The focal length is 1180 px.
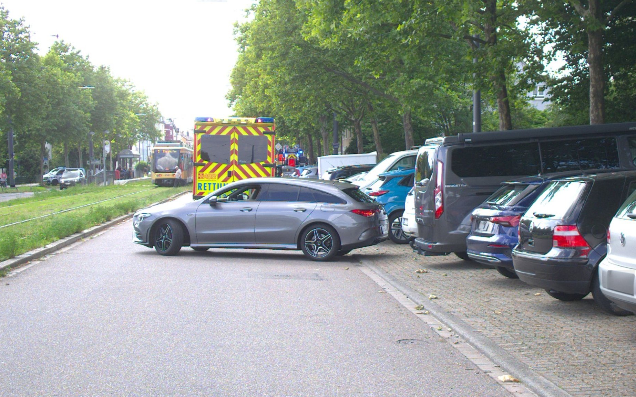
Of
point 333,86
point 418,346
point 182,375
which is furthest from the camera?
point 333,86

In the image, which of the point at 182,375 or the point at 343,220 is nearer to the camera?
the point at 182,375

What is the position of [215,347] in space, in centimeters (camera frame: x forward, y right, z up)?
(1039, -91, -130)

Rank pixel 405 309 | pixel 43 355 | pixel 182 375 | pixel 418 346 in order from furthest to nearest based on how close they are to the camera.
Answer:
pixel 405 309 → pixel 418 346 → pixel 43 355 → pixel 182 375

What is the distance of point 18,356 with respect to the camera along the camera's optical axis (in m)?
9.68

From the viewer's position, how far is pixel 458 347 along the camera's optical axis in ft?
34.4

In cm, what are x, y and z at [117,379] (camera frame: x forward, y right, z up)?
(873, -148, -133)

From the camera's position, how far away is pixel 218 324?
11909mm

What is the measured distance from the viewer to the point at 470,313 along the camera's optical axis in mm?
12549

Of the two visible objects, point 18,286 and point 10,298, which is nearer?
point 10,298

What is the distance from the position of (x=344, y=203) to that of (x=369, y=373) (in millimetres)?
11422

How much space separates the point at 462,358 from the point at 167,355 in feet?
8.14

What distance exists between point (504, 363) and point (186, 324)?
11.7 feet

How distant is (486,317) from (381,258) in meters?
8.52

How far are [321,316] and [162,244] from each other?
9049 mm

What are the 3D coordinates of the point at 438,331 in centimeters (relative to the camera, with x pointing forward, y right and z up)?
(1143, 116, -129)

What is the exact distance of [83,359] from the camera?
9.52 metres

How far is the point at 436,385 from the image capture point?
859cm

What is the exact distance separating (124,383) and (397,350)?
107 inches

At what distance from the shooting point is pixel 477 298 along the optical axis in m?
14.0

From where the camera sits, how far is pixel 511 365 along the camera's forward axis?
9374 millimetres

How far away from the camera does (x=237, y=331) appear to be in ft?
37.0
